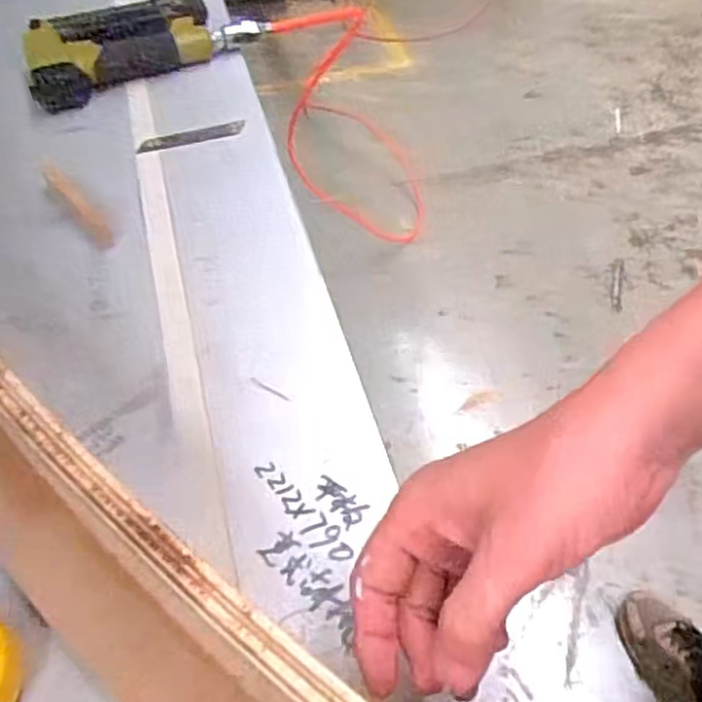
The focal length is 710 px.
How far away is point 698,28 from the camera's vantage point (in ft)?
7.540

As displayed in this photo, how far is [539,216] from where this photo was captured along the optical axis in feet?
5.983

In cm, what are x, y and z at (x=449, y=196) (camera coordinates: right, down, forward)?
(25.5, -39.9, 184.4)

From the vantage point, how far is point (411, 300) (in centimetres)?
163.5

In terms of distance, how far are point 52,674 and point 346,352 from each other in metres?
0.247

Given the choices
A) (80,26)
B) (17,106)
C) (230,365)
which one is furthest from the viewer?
(80,26)

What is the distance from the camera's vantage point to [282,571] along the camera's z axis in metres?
0.386

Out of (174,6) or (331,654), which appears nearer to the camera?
(331,654)

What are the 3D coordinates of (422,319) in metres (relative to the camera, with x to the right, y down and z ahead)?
(0.162, -0.072, 1.613)

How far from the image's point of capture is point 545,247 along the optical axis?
175.2 cm

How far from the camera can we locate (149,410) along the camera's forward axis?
0.458 metres

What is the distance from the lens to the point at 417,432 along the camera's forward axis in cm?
146.4

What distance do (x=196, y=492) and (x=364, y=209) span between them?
1400 mm

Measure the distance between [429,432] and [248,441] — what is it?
41.50 inches

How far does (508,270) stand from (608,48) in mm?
1063

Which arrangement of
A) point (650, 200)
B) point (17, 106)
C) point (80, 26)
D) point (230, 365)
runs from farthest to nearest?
point (650, 200)
point (80, 26)
point (17, 106)
point (230, 365)

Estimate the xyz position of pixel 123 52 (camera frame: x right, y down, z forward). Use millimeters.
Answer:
(-219, -288, 688)

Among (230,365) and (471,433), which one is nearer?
(230,365)

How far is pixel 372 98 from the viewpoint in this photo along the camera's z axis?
2.109 metres

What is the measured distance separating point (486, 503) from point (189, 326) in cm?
30.8

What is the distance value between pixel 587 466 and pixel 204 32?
631 millimetres

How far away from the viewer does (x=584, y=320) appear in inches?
62.68

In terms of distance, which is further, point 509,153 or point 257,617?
point 509,153
